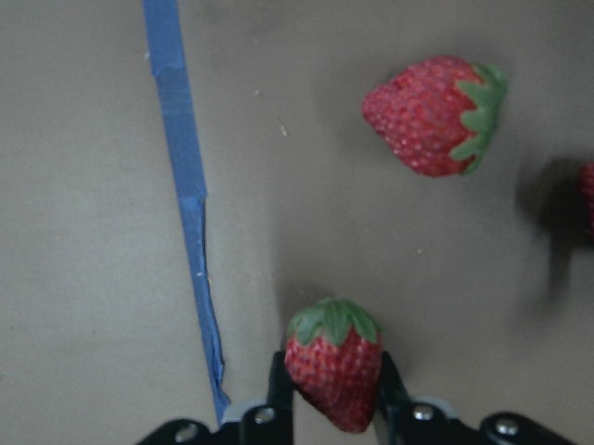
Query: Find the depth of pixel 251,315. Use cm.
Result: Approximately 15.0 cm.
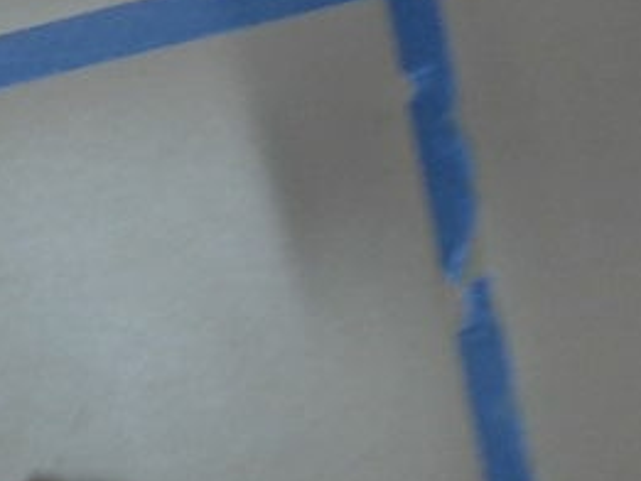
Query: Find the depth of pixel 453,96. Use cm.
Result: Approximately 21.6 cm.
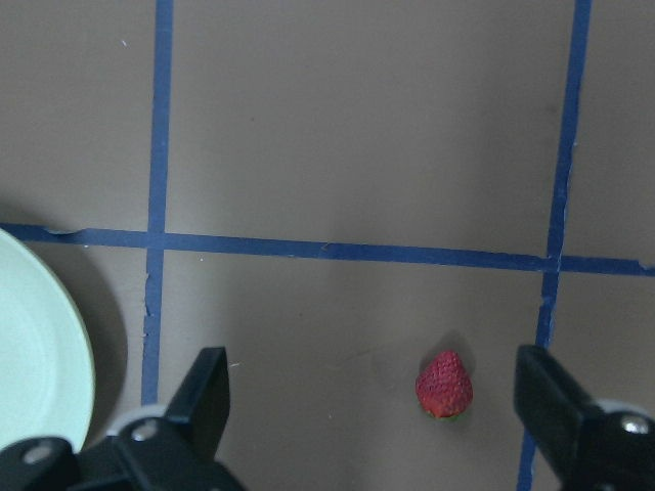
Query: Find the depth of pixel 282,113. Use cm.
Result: Approximately 27.5 cm.
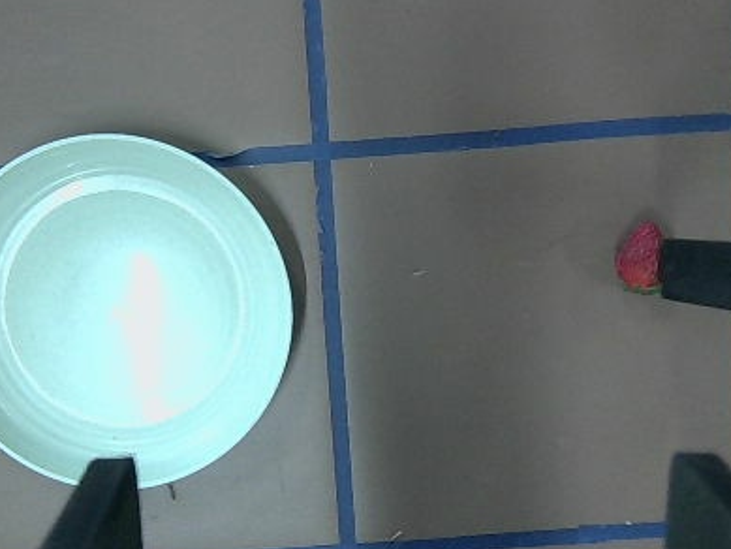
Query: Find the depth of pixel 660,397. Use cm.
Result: Approximately 51.6 cm.
